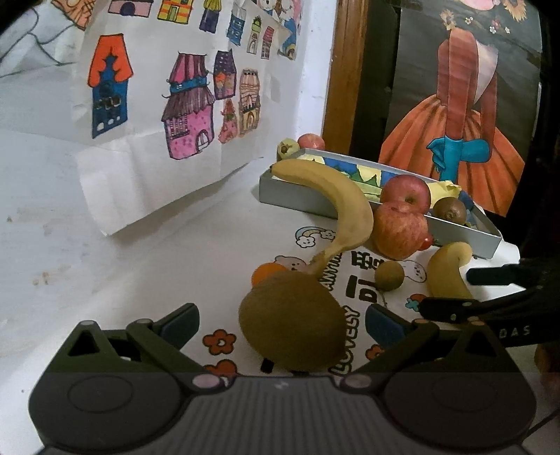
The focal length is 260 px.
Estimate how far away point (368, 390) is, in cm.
5.4
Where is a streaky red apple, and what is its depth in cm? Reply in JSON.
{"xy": [399, 233], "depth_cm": 23.7}
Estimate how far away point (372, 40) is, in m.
0.606
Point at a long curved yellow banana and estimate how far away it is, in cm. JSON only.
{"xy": [345, 207], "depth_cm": 25.8}
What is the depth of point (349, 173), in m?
0.516
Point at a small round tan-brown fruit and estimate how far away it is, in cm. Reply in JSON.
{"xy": [389, 275], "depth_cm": 21.0}
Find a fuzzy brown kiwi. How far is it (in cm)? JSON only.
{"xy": [292, 320], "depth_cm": 13.1}
